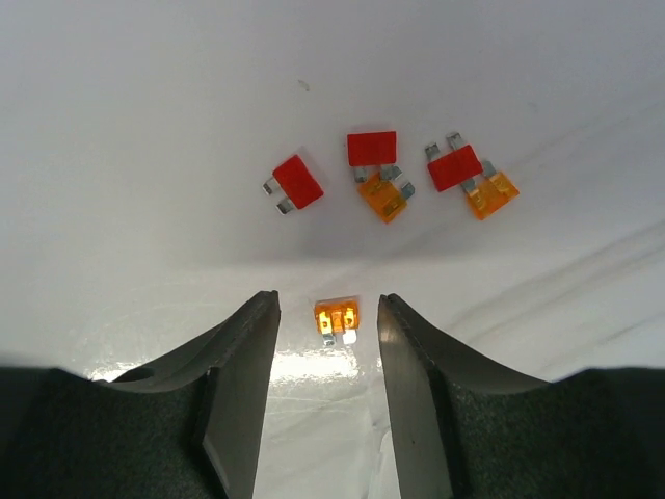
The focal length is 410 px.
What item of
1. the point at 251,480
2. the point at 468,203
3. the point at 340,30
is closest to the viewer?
the point at 251,480

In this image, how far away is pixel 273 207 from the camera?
0.165 meters

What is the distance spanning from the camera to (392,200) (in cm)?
16.4

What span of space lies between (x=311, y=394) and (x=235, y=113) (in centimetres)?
12.6

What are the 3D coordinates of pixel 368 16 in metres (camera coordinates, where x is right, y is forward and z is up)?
(0.012, 0.147, 0.086)

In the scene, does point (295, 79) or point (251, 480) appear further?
point (295, 79)

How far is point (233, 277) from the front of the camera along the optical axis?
172 mm

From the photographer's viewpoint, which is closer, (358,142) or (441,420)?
(441,420)

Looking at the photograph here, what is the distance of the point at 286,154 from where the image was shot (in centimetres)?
15.9

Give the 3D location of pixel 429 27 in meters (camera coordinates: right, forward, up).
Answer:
(0.035, 0.149, 0.083)

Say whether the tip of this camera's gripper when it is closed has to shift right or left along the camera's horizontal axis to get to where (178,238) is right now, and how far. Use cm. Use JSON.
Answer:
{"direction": "left", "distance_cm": 5.9}

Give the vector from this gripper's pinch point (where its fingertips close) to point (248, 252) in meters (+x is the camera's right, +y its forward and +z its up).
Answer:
(-0.030, 0.020, 0.018)

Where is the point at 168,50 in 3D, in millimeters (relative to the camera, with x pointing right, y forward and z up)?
(-61, 147, 73)

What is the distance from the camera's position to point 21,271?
0.548ft

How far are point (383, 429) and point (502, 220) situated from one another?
0.113 metres

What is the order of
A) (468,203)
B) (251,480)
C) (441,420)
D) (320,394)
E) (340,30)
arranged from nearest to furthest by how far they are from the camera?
(441,420) < (251,480) < (340,30) < (468,203) < (320,394)

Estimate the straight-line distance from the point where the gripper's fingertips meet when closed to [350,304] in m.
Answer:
0.030

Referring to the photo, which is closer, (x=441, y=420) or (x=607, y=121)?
(x=441, y=420)

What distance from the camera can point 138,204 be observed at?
0.530ft

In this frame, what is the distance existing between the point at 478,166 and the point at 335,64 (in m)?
0.068

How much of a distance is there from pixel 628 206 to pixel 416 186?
0.303 feet

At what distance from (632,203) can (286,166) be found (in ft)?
0.479

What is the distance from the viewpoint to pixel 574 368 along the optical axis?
7.57 inches

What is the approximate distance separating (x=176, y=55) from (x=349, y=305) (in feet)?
0.386

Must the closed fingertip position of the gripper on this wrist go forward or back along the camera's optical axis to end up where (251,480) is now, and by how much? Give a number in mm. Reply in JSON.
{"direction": "back", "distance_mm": 46}

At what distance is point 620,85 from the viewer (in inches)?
6.21

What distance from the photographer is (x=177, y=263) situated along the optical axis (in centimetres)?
16.9
